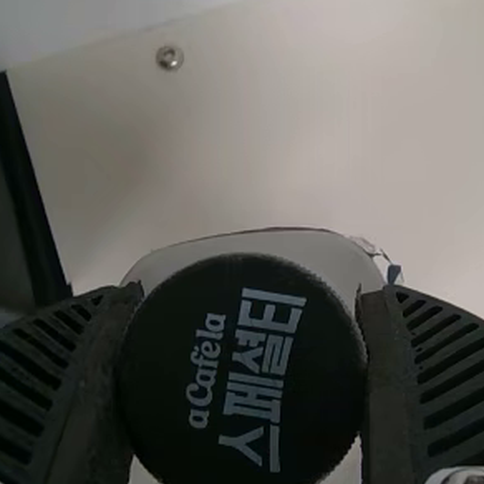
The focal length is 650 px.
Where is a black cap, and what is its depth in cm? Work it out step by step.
Location: (242, 360)
Endpoints: (120, 381), (363, 381)
Size in the image = 363 - 120 = 243 px
Physical size ~ 3.5 cm
Depth = focal length * physical size / size in the image = 650 * 3.5 / 243 = 9.4 cm
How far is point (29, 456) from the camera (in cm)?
7.7
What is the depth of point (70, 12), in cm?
29.5
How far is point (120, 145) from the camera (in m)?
0.310
